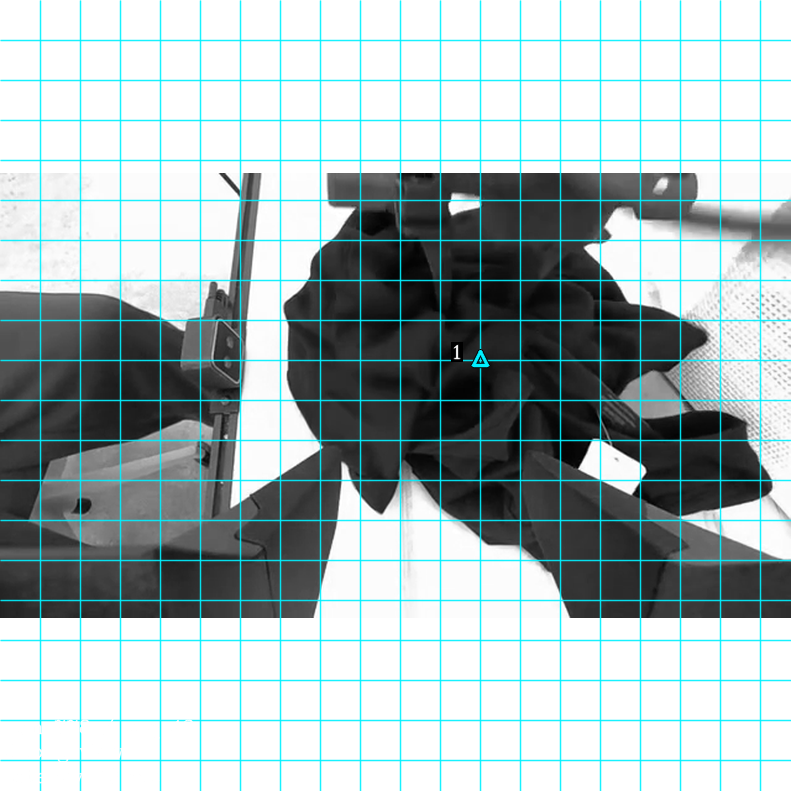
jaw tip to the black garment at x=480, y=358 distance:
17.1 cm
